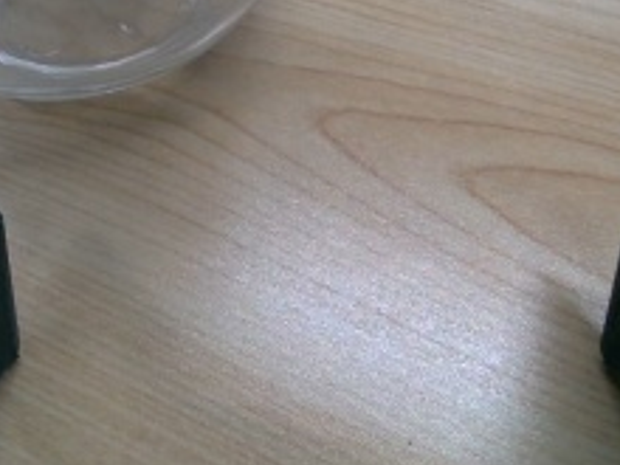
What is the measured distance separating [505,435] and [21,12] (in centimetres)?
11.8

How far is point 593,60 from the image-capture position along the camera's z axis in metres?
0.126

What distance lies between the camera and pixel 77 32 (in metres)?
0.117

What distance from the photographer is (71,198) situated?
0.345 ft

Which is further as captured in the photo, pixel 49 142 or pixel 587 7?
pixel 587 7

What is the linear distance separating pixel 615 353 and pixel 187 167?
0.247 ft

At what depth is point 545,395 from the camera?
98 millimetres

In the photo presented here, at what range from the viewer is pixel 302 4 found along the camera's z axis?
0.128m

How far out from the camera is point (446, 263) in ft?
0.347

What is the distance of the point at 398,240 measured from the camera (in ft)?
0.350

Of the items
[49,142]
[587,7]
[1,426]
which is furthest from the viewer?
[587,7]

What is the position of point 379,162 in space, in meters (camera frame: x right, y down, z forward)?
(0.012, -0.013, 0.113)

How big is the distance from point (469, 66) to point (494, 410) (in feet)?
0.216

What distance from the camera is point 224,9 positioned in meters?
0.121

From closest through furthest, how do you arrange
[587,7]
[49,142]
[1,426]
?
[1,426]
[49,142]
[587,7]

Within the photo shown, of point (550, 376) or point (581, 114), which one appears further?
point (581, 114)

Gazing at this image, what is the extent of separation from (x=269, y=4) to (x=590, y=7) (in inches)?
2.67

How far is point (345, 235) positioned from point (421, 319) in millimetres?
19

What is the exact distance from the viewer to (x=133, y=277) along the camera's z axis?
0.100 m

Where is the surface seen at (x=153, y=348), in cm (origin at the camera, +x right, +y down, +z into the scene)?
(-2.5, 1.8, 9.6)

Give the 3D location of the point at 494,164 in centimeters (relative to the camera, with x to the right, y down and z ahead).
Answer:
(3.3, -1.2, 11.4)

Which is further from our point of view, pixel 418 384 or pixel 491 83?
pixel 491 83
